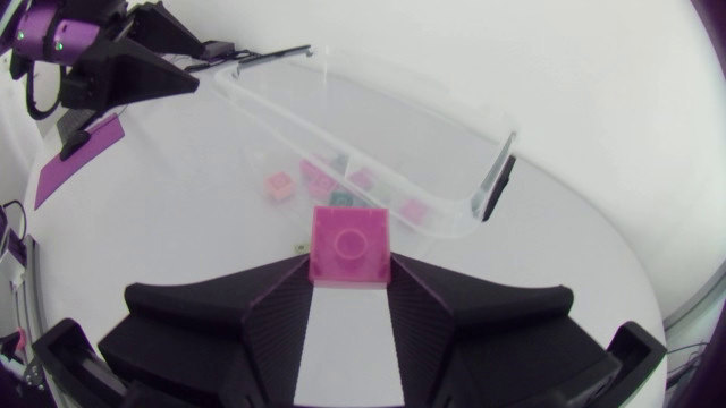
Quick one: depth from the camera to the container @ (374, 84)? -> It's 30.1 cm away.
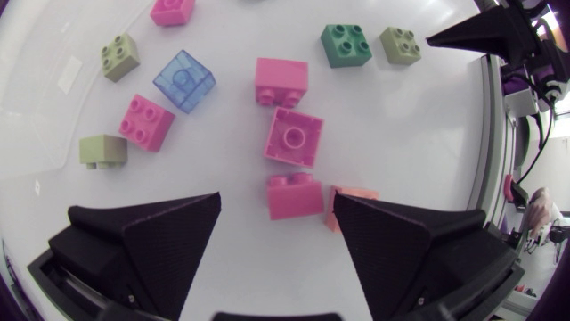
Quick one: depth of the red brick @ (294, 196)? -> It's 10.8 cm away.
